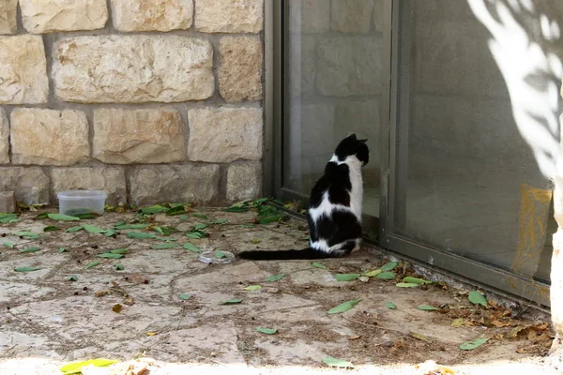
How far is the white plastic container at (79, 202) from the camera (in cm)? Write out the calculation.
Edge pixels: (56, 196), (107, 195)
Actual size ≈ 32.9 cm
Apparent size = sqrt((107 - 56)^2 + (196 - 195)^2) = 51 px
Focal length ≈ 760 px
Depth = focal length * actual size / apparent size = 760 * 32.9 / 51 = 490.3 cm
